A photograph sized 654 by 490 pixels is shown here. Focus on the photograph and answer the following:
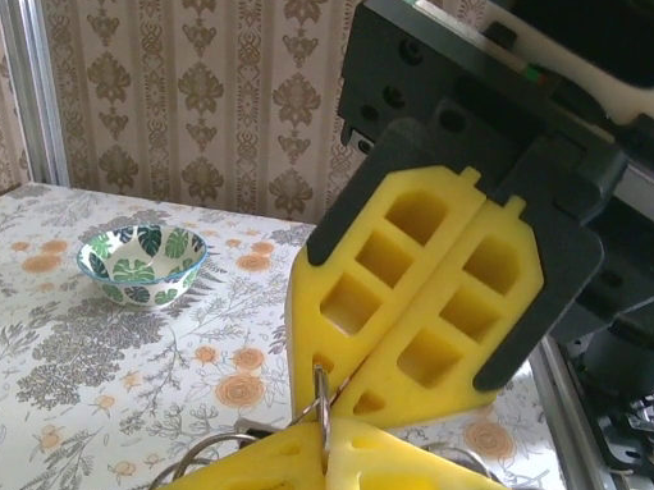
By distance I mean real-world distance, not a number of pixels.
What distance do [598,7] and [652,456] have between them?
40.6cm

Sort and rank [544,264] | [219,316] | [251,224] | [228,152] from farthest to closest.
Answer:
[228,152]
[251,224]
[219,316]
[544,264]

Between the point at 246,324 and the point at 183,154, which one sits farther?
the point at 183,154

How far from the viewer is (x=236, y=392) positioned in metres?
0.41

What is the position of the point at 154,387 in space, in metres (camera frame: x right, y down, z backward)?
(-0.142, 0.117, -0.401)

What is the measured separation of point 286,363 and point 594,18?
1.291 feet

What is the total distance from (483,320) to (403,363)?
1.9 cm

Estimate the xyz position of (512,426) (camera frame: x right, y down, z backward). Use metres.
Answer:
(0.150, 0.148, -0.400)

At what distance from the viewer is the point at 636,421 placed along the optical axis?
0.40 meters

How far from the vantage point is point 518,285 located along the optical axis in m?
0.10

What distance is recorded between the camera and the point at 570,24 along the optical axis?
92 mm

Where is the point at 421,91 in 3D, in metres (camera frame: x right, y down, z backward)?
(0.023, -0.037, -0.123)

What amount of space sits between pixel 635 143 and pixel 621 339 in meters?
0.36

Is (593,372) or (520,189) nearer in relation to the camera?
(520,189)

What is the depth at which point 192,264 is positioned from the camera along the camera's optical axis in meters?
0.52

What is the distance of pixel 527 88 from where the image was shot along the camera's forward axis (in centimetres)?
11.4

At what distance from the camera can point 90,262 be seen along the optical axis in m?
0.48

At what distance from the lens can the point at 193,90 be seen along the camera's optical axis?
71.3 cm

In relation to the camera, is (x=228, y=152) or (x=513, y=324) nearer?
(x=513, y=324)

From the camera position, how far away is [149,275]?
20.84 inches

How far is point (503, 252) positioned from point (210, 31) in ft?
2.19

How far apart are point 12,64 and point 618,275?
0.82 metres

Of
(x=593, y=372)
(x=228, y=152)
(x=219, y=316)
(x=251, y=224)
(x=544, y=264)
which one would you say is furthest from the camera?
(x=228, y=152)
